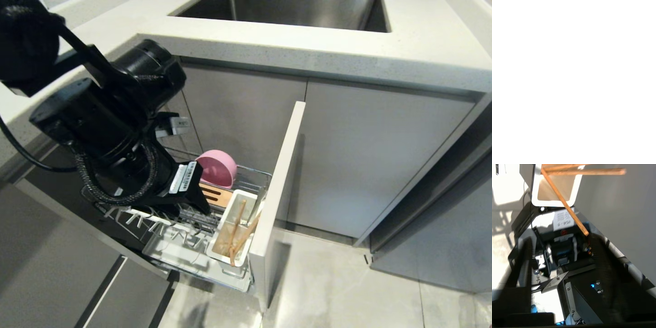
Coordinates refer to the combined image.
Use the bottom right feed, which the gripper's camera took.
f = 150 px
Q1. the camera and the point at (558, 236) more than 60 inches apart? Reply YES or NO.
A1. NO

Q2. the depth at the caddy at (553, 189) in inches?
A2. Approx. 10.0 inches

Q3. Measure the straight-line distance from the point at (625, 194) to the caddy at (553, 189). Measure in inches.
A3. Approx. 4.6 inches

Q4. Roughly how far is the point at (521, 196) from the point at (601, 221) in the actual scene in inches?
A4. Approx. 26.0 inches

